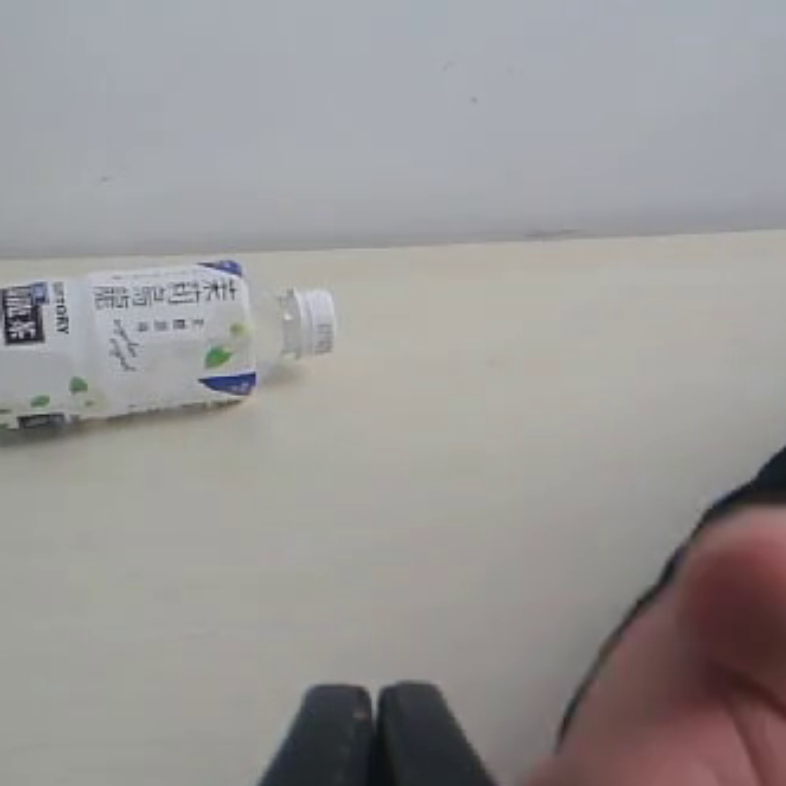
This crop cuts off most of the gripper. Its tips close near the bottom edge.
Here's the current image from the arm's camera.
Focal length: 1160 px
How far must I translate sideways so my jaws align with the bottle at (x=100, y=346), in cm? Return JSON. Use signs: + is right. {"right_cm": -11.0}
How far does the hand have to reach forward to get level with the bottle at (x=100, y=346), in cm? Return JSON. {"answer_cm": 37.6}
